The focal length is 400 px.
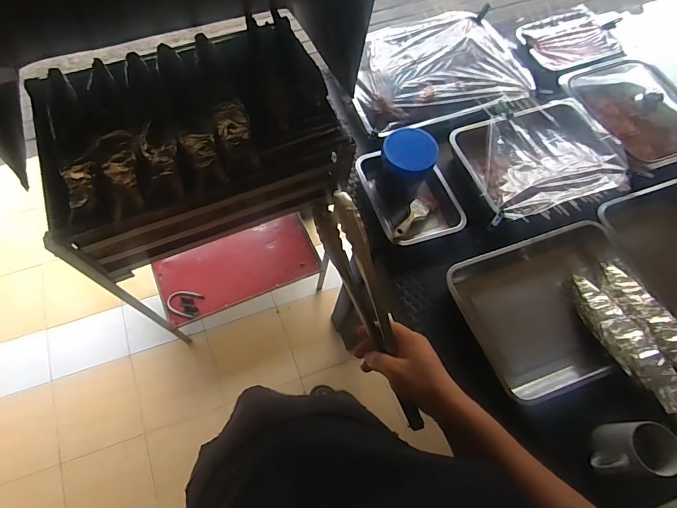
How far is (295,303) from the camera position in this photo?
5.193 feet

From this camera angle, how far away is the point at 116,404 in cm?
133.3

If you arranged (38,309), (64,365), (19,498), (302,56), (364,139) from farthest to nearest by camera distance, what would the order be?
(38,309)
(64,365)
(19,498)
(364,139)
(302,56)

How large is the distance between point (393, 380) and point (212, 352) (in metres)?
1.148

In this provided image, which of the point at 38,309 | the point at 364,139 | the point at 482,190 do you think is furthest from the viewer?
the point at 38,309

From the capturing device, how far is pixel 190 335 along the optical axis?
1.487 metres

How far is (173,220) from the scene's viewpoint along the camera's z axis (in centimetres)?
74.7

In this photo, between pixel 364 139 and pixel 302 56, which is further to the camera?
pixel 364 139

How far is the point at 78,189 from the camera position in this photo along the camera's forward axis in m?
0.648

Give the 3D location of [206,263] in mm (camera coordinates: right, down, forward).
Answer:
(-505, 35, 1432)

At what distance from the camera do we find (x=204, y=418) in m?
1.382

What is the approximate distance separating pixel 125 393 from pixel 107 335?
0.249 metres

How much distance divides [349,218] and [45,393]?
1.456 m

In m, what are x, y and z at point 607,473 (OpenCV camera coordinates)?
(0.461, 0.384, 0.743)

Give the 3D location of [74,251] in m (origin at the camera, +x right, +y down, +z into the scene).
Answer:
(-0.497, -0.005, 0.683)

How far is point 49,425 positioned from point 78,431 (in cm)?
10.8

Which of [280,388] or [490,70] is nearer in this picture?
[490,70]

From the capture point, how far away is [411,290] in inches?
35.09

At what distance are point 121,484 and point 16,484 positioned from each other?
35.4 centimetres

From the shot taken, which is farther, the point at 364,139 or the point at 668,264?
the point at 668,264

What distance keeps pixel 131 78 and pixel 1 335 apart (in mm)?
1319

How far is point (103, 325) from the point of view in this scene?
1467 mm

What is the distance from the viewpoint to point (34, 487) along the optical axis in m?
1.181
